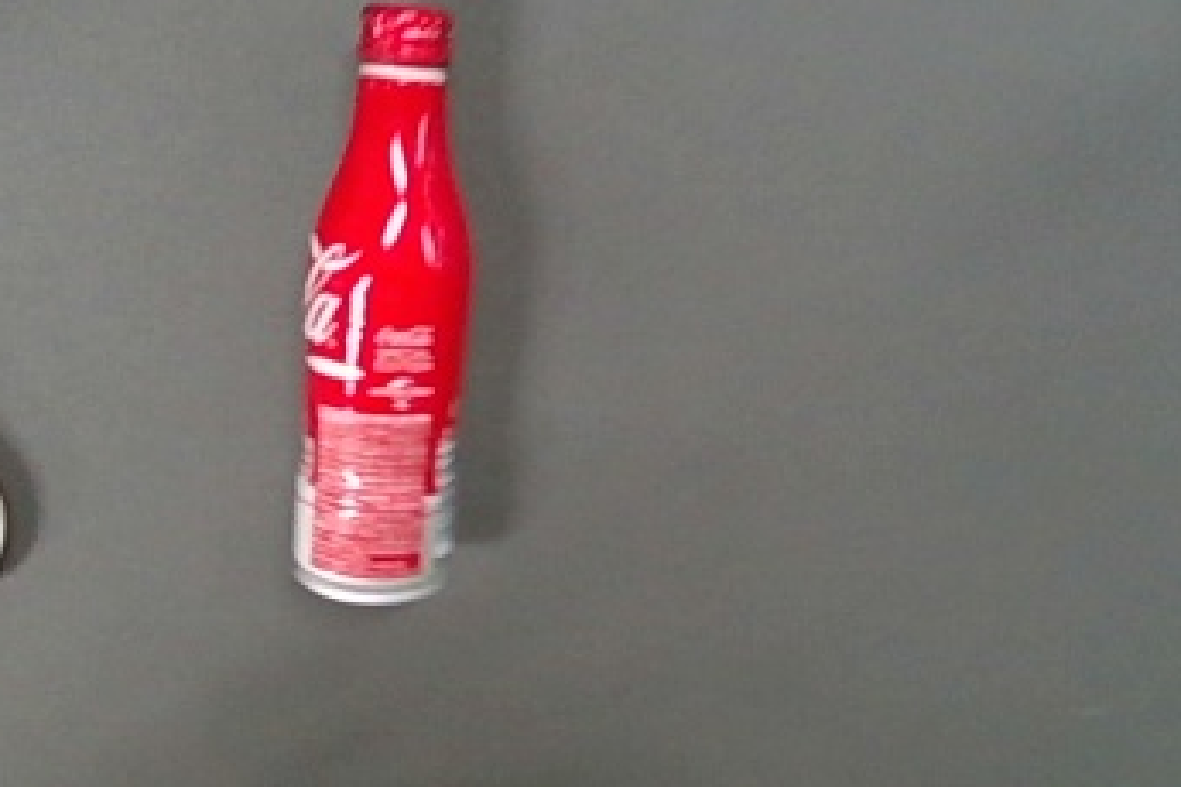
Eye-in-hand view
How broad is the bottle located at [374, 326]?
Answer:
5 centimeters, roughly.
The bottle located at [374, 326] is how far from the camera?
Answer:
Close to 40 centimeters.
